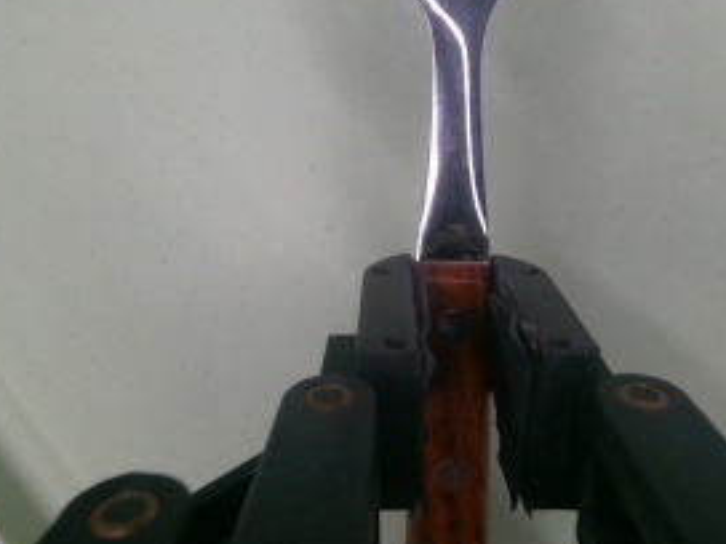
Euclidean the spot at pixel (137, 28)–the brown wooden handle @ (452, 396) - 12.8 cm
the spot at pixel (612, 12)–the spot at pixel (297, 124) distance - 7.9 cm
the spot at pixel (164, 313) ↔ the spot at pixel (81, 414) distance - 3.4 cm
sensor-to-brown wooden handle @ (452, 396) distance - 8.8 cm
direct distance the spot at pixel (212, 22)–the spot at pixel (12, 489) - 12.6 cm
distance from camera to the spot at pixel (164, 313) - 14.9 cm
